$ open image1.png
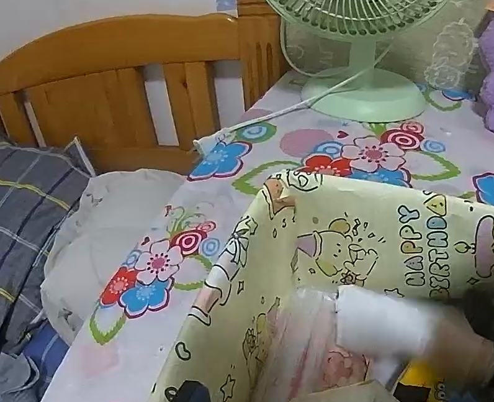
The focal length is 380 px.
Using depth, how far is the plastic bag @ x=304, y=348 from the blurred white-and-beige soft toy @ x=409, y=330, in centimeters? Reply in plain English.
I get 6.3cm.

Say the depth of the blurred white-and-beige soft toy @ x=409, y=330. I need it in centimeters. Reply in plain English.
17.9cm or so.

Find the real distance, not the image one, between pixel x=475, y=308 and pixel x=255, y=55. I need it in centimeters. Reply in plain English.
The distance is about 57.9cm.

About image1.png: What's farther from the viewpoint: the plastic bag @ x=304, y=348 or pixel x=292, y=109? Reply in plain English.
It would be pixel x=292, y=109.

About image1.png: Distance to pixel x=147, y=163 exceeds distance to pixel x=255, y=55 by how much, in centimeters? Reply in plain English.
Pixel x=147, y=163 is farther by 26.3cm.

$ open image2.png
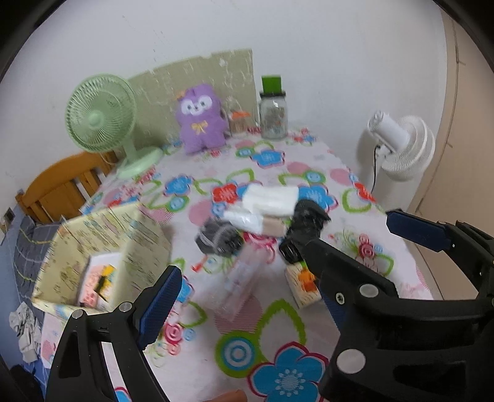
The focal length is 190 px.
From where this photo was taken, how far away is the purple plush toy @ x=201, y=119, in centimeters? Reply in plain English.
46.3cm.

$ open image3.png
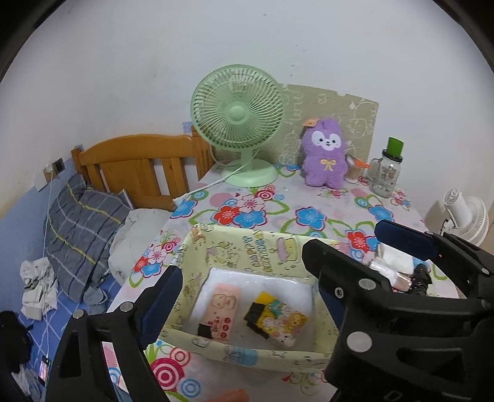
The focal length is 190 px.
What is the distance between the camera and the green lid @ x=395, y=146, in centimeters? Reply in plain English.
40.2cm.

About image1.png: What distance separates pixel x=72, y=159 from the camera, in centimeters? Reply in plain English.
It's about 84.0cm away.

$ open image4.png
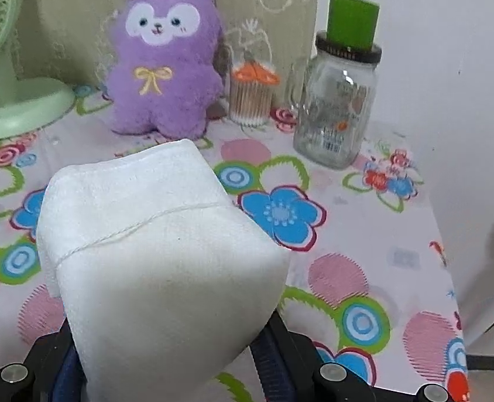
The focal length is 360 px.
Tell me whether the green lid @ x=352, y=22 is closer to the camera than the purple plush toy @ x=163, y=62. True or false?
true

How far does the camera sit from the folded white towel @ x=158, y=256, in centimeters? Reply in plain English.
9.3cm from the camera.

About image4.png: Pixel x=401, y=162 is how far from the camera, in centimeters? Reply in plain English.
I'd estimate 44.4cm.

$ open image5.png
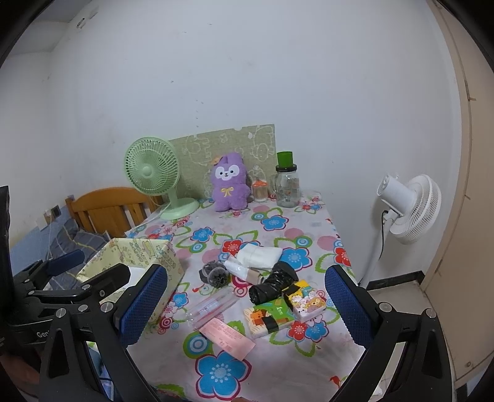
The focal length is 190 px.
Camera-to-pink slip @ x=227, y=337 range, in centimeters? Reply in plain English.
About 25.4cm.

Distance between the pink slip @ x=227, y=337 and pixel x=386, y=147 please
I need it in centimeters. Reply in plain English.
Roughly 86.5cm in a straight line.

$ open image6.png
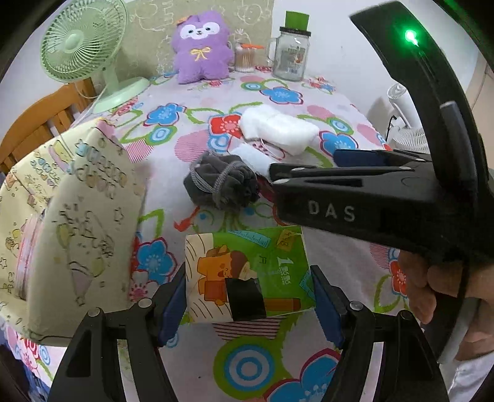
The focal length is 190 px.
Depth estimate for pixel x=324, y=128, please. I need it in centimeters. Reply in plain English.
It's 25.7cm away.

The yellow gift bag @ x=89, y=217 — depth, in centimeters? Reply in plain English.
That's 8.7cm.

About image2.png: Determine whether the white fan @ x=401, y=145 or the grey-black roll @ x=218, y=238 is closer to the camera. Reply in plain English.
Going with the grey-black roll.

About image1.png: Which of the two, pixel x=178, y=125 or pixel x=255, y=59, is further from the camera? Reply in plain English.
That's pixel x=178, y=125.

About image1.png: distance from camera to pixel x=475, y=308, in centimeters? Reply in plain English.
10.9cm.

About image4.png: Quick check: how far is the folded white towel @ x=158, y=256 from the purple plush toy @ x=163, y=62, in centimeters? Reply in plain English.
Around 34.0cm.

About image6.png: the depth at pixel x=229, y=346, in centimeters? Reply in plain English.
Somewhere near 11.6cm.

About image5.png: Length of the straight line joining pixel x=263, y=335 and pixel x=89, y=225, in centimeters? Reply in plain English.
approx 140.7cm

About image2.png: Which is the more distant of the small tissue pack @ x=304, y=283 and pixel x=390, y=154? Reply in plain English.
Pixel x=390, y=154 lies farther out.

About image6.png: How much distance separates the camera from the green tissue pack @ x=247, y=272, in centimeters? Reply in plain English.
I'd estimate 9.9cm.

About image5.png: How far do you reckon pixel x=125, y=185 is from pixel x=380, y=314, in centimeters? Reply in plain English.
About 109.2cm.

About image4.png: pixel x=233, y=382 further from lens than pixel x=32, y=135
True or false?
false

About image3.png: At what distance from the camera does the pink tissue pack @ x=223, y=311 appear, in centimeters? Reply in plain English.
Estimated at 23.5cm.

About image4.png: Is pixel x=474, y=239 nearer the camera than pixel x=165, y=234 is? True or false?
false

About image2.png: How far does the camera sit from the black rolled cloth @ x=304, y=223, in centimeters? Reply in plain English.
Its depth is about 25.4cm.

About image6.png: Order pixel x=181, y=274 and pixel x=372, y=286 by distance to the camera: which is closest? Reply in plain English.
Pixel x=181, y=274 sits closer.

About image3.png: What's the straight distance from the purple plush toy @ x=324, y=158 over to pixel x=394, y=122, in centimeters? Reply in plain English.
That's roughly 33.7cm.

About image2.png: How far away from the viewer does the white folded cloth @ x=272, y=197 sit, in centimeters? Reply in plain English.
29.9cm.

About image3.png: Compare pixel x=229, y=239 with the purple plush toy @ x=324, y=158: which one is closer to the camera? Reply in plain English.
Pixel x=229, y=239 is in front.

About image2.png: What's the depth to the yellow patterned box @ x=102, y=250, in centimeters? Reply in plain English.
25.7cm.

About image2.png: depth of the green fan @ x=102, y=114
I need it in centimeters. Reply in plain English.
Its depth is about 29.6cm.

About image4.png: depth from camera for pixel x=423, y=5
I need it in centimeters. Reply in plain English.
Its depth is about 39.9cm.

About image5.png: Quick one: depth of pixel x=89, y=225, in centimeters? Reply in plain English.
Maybe 103.9cm.

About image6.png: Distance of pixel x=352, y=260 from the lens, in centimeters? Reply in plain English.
The depth is 15.2cm.

